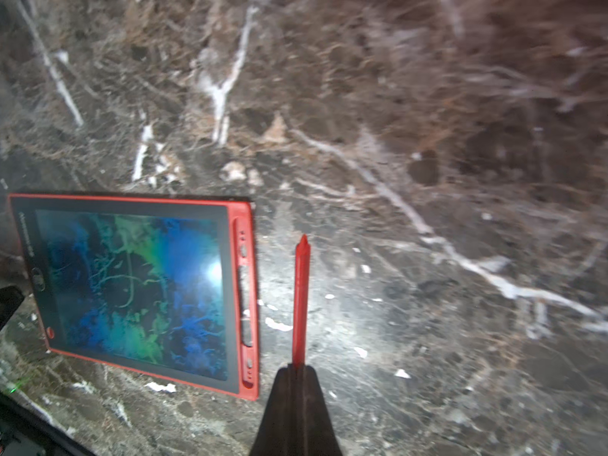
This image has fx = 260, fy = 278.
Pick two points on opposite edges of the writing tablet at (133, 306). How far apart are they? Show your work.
Actual size: about 14.6 cm
Opposite edges: (131, 369), (137, 197)
Size in pixels = sqrt((137 - 131)^2 + (369 - 197)^2) = 172 px
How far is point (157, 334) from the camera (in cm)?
20.9
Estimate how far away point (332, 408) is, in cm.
18.5
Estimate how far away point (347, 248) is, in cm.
15.6
